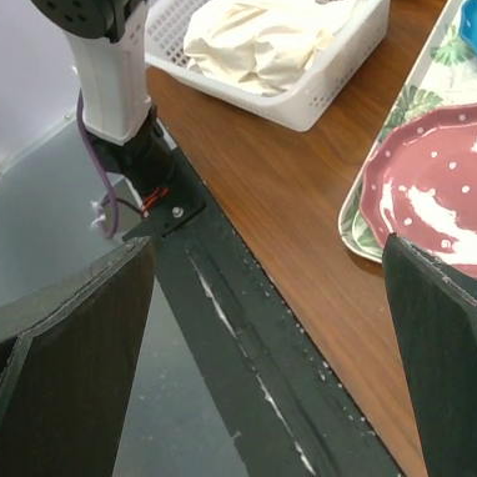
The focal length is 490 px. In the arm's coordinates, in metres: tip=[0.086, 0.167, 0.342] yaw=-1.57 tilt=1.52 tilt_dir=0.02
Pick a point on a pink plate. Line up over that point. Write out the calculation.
Pink plate: pixel (471, 180)
Going straight down, the gripper lands at: (430, 433)
Gap right in the picture ~ 0.083 m
Gap up in the picture ~ 0.219 m
Picture right, in the arm's axes = (cos(yaw), sin(yaw)) = (cos(-1.57), sin(-1.57)) = (0.001, -1.000)
Picture up, in the arm's axes = (-sin(yaw), cos(yaw)) = (1.000, 0.001)
Move = gap right * picture right + gap up * picture up = 0.083 * (0.001, -1.000) + 0.219 * (1.000, 0.001) = (0.219, -0.083) m
Target = tip + move = (0.086, 0.167) + (0.219, -0.083) = (0.305, 0.084) m
Distance to move = sqrt(0.219**2 + (-0.083)**2) = 0.234 m
Lined up already (within 0.02 m)? 0.234 >= 0.02, so no
